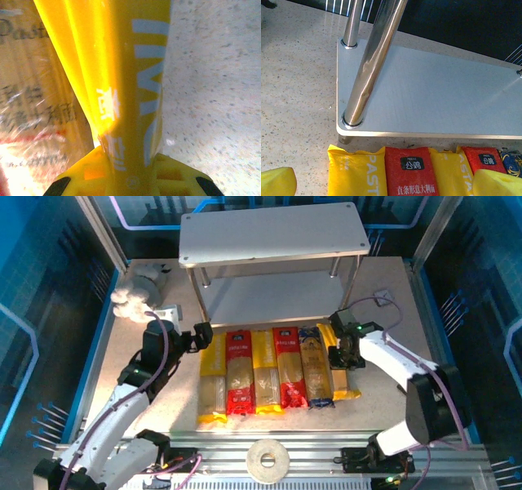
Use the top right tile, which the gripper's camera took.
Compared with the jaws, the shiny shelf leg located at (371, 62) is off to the left.
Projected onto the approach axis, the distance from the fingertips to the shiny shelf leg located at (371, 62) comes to 4.1 inches.
